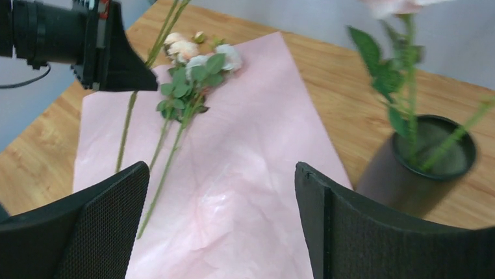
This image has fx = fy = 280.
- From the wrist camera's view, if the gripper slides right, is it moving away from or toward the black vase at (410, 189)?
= toward
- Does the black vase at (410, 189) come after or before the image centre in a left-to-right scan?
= after
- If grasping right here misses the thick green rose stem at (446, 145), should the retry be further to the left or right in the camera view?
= right
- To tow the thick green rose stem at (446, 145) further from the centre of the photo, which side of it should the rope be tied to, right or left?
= right
